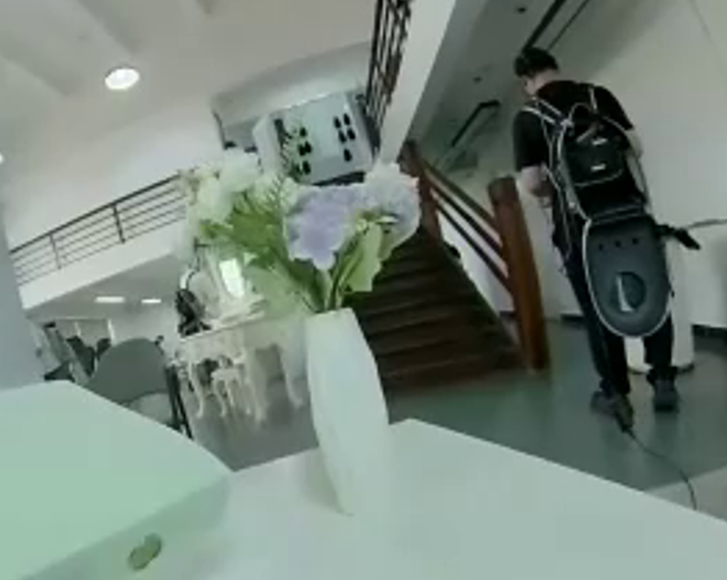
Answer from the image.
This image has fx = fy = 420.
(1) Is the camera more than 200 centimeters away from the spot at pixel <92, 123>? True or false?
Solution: True
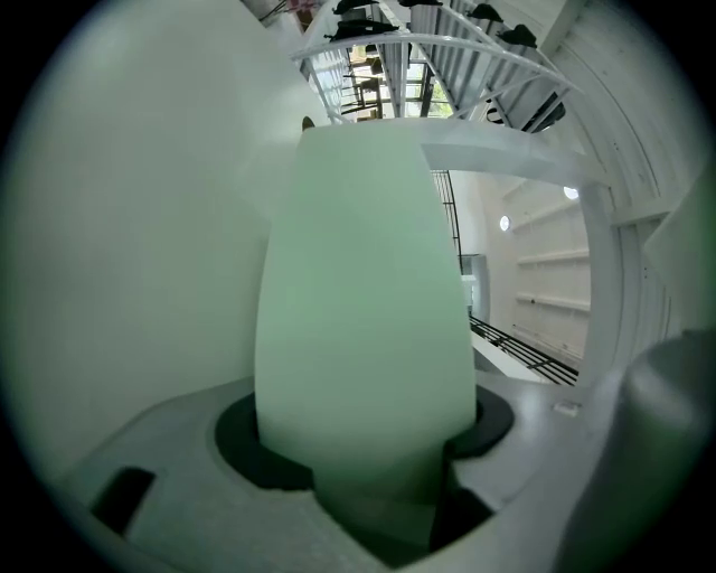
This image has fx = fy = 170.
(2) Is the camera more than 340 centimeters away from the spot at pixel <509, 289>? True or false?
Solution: True
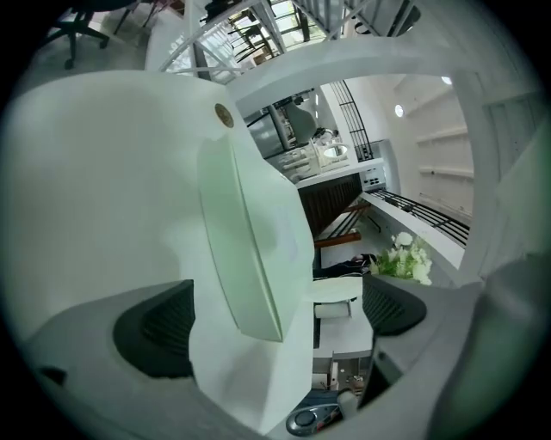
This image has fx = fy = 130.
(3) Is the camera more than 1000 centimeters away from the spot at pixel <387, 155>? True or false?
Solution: False
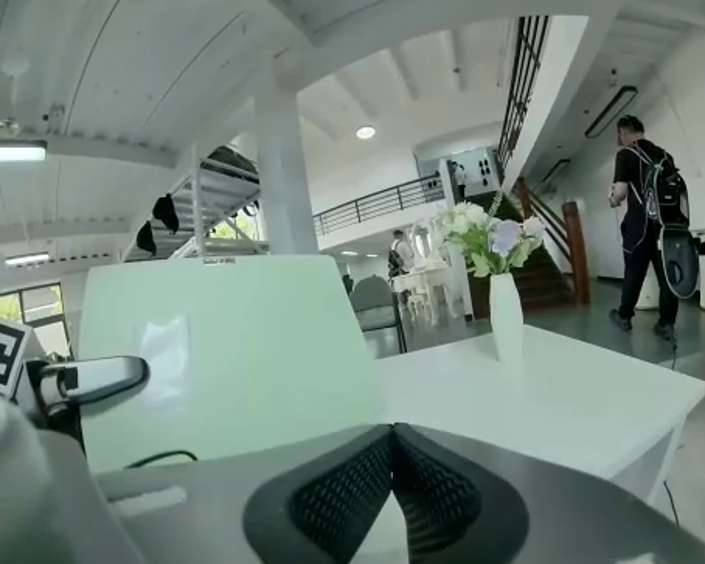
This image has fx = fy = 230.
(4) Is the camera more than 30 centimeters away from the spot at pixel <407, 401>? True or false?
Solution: True
